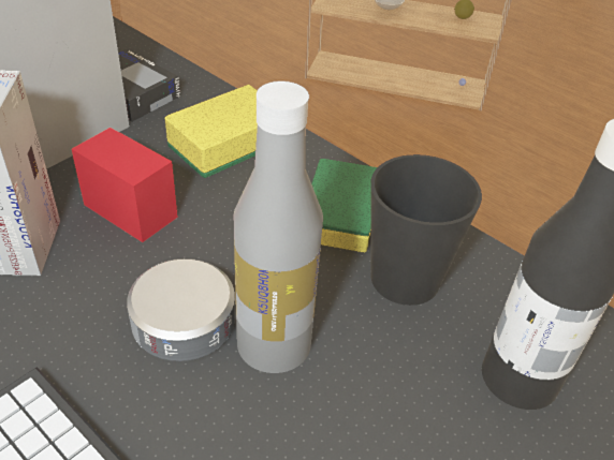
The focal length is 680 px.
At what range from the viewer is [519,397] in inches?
19.95

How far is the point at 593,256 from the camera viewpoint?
16.24 inches

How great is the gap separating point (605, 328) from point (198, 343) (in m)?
0.341

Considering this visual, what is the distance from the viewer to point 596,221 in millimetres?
404

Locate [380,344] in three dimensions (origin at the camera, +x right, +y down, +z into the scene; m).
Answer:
(0.060, 0.093, 0.551)

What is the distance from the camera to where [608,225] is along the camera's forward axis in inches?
15.92

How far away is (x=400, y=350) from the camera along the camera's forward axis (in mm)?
549

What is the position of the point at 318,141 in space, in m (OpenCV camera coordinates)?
(0.012, -0.099, 0.754)

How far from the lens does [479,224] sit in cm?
199.3

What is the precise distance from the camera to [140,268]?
1.962ft

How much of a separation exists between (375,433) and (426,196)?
0.678 feet

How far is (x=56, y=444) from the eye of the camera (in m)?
0.453

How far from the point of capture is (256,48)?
2.694 metres

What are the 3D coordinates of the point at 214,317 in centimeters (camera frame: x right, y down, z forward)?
(-7.1, 6.8, 51.7)
